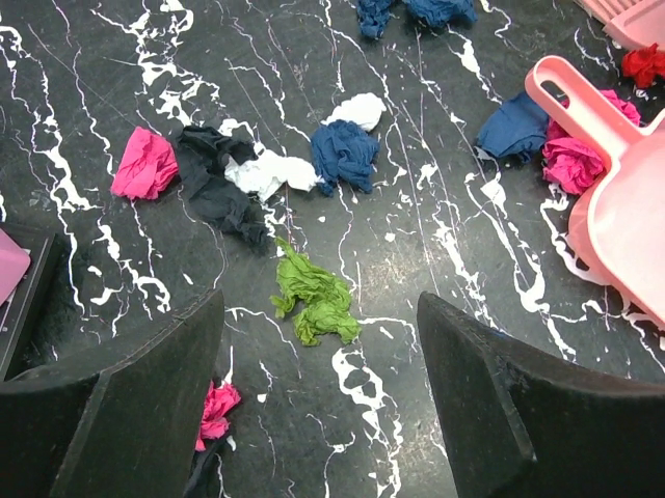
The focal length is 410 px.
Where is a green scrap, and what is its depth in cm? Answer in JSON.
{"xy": [303, 280], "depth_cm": 27.4}
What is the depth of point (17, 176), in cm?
31.1
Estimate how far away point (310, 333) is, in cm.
25.2
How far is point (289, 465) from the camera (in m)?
0.253
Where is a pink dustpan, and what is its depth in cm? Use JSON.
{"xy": [617, 218], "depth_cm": 27.3}
